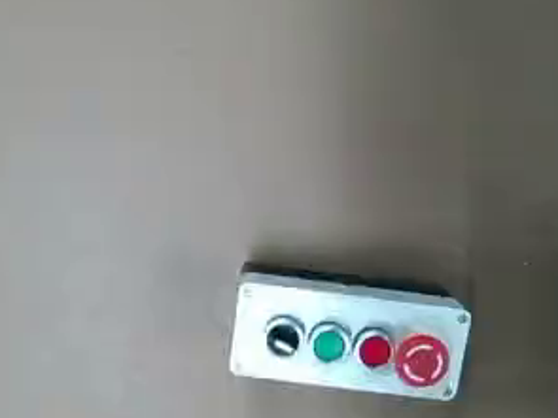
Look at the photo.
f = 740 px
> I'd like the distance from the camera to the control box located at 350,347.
20.9 inches
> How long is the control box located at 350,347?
6.8 inches
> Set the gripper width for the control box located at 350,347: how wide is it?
3.0 inches
